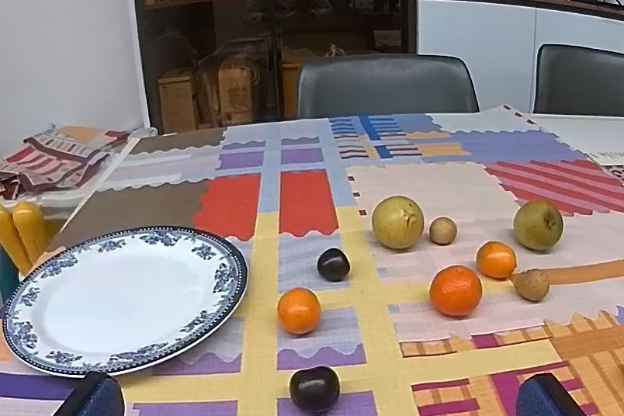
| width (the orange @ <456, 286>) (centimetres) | 3.8 |
